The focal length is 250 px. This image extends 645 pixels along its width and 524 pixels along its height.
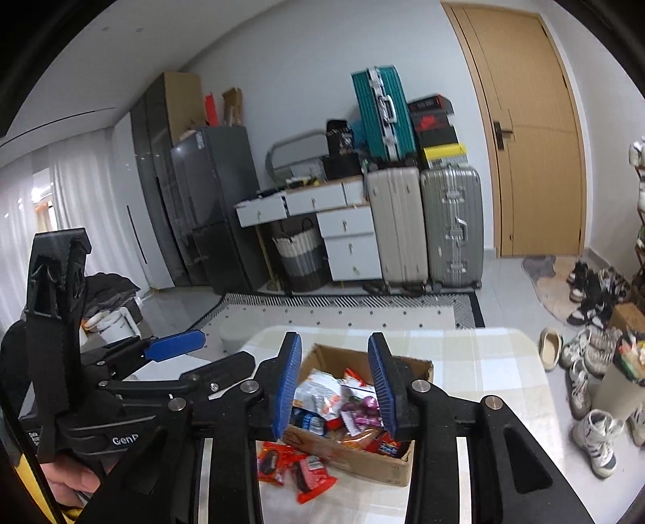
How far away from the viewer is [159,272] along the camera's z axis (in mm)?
3022

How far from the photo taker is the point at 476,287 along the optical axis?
1.728 metres

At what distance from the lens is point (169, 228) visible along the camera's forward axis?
258.3 centimetres

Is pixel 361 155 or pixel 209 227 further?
pixel 209 227

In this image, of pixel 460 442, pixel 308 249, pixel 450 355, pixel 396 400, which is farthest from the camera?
pixel 308 249

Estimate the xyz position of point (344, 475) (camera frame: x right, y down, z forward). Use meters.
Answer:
(0.017, 0.310, 0.302)

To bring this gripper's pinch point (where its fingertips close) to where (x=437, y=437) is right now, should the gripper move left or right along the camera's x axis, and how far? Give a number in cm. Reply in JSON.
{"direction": "right", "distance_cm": 3.0}

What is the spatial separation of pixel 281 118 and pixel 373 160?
46.79 inches

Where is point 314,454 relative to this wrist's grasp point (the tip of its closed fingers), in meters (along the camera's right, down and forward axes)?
(-0.031, 0.236, 0.187)

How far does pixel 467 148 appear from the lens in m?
1.833

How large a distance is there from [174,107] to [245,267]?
2.101 metres

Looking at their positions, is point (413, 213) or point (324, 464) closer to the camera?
point (324, 464)

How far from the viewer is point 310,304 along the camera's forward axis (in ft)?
6.777

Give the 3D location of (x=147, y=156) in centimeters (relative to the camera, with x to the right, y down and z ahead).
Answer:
(-235.9, -155.2, 216.9)

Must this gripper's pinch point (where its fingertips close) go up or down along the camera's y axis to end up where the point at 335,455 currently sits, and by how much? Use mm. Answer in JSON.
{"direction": "down", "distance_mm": 209}

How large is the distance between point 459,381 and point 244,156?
8.692 feet

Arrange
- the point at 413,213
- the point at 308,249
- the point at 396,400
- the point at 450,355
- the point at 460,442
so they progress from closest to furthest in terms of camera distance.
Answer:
the point at 396,400
the point at 460,442
the point at 450,355
the point at 413,213
the point at 308,249

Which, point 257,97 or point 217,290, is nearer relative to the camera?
point 257,97

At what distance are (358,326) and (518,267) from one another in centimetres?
164.3

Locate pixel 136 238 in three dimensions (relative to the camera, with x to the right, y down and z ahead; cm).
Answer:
(-299.0, -61.6, 283.8)

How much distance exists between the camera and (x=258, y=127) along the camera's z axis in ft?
7.192

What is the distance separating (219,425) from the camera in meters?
0.062

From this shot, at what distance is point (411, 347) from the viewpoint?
0.548 meters

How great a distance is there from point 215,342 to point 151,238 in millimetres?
2209

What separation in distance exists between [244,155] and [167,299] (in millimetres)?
2107

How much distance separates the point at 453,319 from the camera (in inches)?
58.74

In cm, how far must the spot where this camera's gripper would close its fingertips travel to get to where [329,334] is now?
60.6
